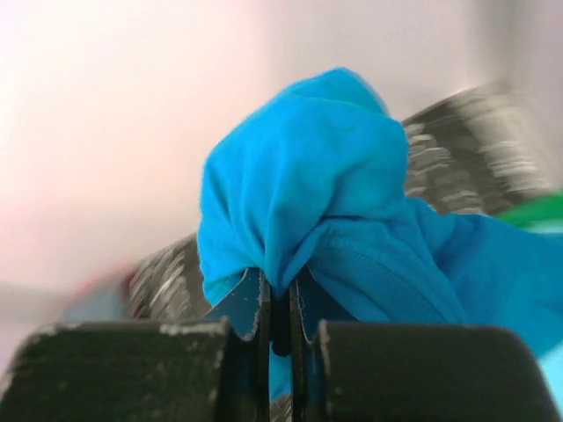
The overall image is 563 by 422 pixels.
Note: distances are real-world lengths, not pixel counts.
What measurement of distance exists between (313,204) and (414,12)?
466 mm

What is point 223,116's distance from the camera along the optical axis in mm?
552

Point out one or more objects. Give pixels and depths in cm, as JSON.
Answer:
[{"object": "shirt", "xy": [299, 176], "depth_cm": 13.4}]

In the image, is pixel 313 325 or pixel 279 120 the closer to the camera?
pixel 313 325

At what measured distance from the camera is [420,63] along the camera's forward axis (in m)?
0.549

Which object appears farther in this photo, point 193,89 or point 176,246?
point 176,246

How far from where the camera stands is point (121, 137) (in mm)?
539

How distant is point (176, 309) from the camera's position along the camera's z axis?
78.1 cm

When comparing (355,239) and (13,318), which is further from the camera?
(13,318)

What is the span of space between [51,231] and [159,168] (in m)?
0.294

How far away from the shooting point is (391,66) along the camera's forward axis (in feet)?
1.775

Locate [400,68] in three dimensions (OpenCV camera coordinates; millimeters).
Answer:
(186, -235, 549)

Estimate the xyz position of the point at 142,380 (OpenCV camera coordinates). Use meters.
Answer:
(-0.013, 0.015, 0.031)

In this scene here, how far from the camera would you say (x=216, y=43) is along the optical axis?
1.460 feet

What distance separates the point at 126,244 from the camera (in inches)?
32.05

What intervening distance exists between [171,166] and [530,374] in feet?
2.108

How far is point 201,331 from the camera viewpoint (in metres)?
0.039

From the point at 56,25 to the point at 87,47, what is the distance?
34 mm
